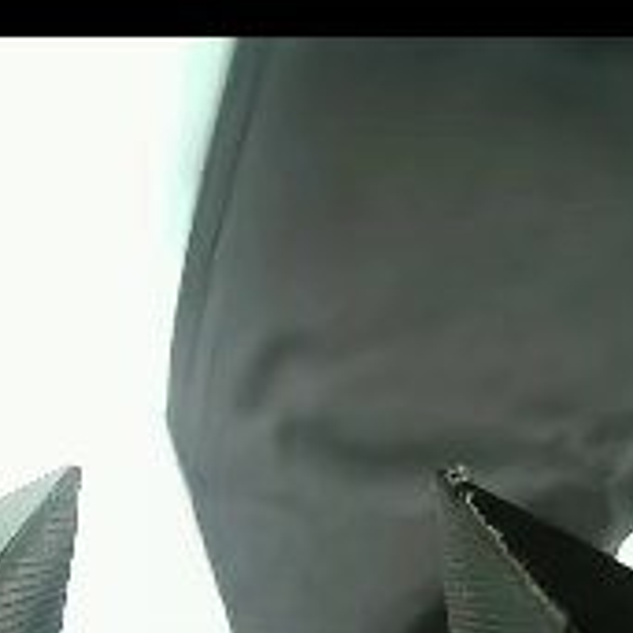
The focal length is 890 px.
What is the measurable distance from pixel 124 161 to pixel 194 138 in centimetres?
1.6

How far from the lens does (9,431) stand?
217 millimetres

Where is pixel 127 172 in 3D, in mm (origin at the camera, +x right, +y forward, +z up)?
(-41, 193, 31)

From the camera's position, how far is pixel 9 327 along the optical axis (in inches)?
7.91

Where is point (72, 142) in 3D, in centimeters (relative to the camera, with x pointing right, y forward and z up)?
(-5.1, 18.4, 3.6)

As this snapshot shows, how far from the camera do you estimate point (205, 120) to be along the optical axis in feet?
0.638

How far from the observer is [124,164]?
0.191 m

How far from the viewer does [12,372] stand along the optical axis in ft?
0.683

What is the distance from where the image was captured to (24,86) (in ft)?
0.569

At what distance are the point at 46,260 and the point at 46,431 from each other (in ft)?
0.163

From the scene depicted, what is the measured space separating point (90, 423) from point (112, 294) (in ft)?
0.130

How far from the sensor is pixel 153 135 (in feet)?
0.626

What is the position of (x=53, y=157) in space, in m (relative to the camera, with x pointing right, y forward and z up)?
(-0.054, 0.183, 0.033)

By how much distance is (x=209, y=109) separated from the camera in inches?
7.61

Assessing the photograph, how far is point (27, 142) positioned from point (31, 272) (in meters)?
0.030

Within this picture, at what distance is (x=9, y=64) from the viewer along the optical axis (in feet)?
0.558
